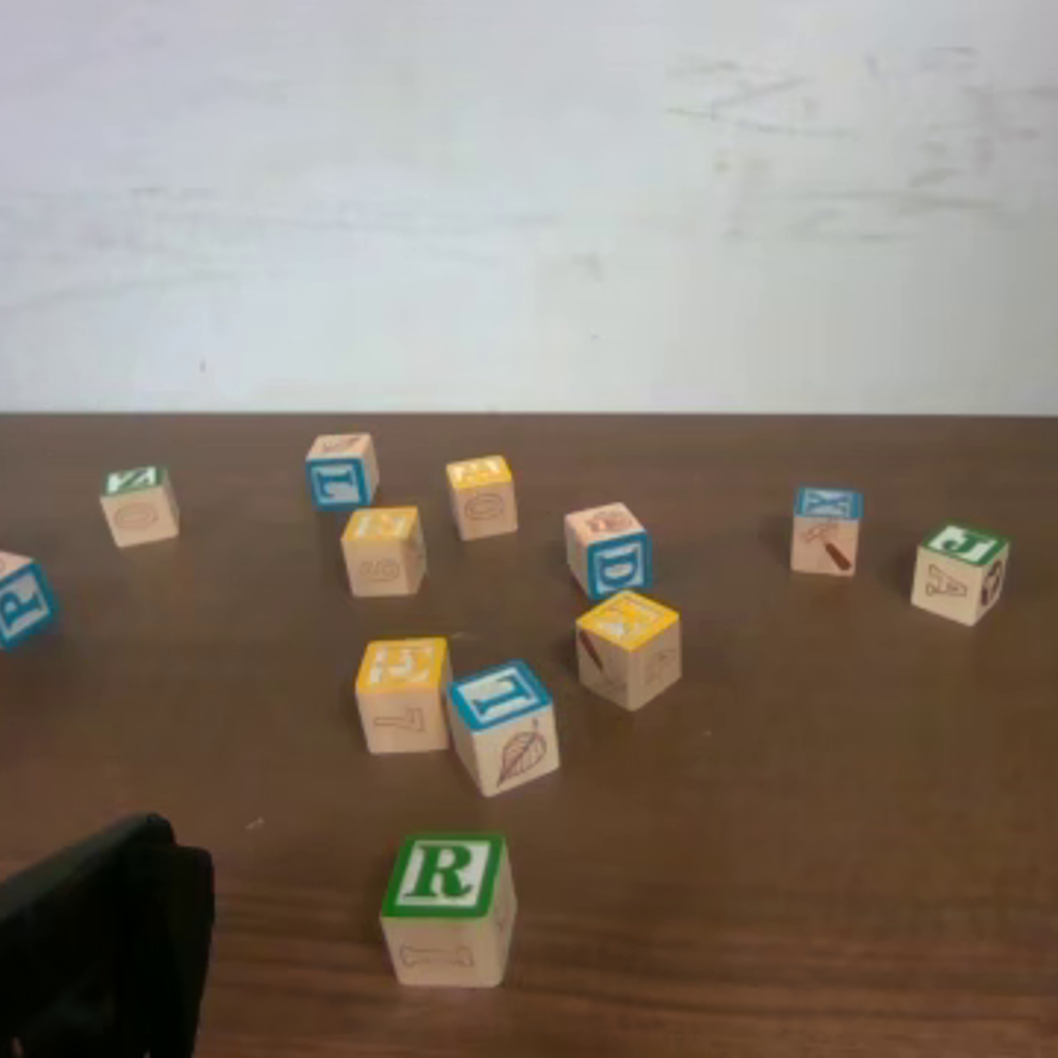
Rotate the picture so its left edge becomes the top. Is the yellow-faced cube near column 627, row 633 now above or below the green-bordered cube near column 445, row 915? Below
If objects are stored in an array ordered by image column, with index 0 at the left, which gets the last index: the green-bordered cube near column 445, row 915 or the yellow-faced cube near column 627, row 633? The yellow-faced cube
